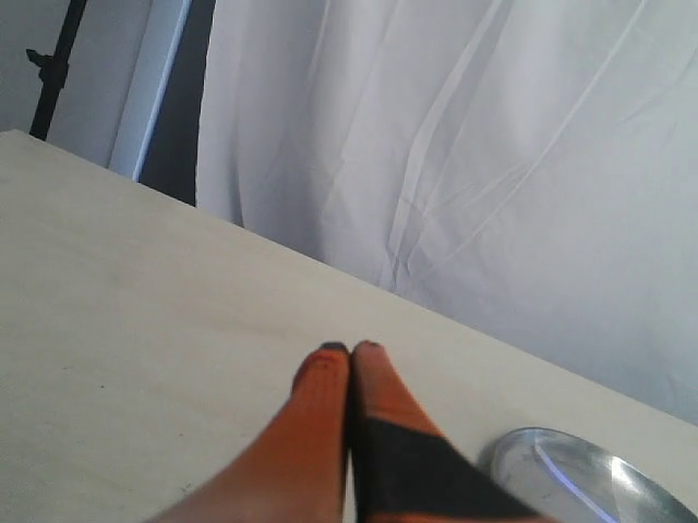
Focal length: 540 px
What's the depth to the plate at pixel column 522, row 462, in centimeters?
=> The depth is 50.9 cm.
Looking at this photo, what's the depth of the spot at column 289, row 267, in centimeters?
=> Roughly 66.9 cm.
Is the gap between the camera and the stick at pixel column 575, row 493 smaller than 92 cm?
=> yep
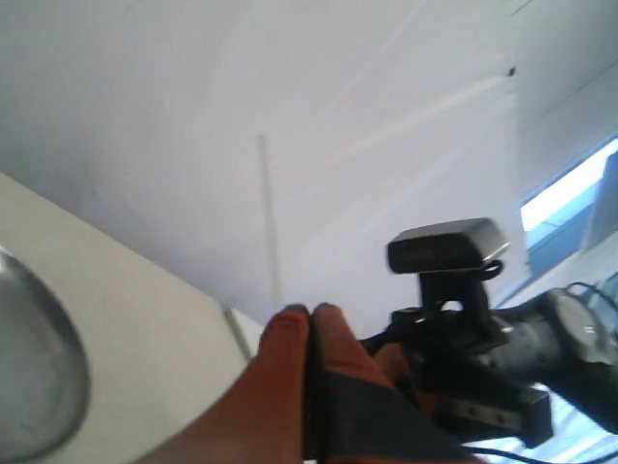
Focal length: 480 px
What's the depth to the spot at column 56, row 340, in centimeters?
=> The depth is 54.1 cm.
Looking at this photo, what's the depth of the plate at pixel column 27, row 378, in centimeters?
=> Roughly 47.1 cm.
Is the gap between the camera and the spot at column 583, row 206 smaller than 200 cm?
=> nope
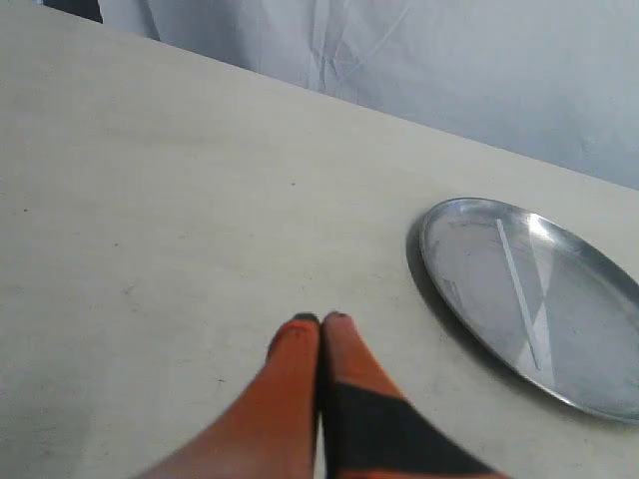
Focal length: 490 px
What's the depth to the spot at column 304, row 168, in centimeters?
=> The depth is 51.0 cm.
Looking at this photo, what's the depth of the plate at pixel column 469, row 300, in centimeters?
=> Roughly 43.0 cm.
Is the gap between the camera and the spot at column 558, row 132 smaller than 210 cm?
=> yep
